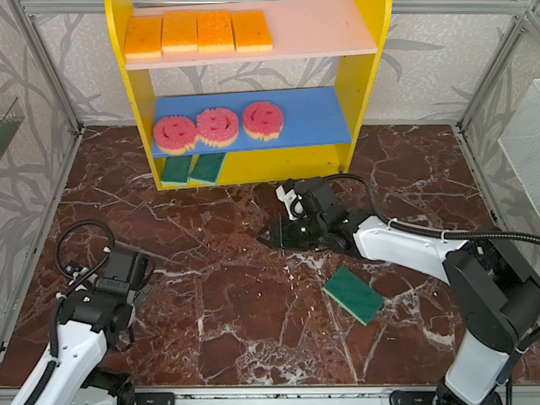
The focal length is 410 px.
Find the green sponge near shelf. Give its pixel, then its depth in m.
(175, 170), 1.092 m
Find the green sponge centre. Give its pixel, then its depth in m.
(205, 168), 1.097 m
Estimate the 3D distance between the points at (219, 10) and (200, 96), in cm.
38.9
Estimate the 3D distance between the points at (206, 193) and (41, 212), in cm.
44.8
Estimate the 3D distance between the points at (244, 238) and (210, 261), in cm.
9.7
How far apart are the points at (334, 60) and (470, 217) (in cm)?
53.9
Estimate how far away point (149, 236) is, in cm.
100.0
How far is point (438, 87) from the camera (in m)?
1.20
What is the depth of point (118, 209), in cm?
105.1
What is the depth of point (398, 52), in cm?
110.0
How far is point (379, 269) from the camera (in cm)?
94.5
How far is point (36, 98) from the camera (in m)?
1.08
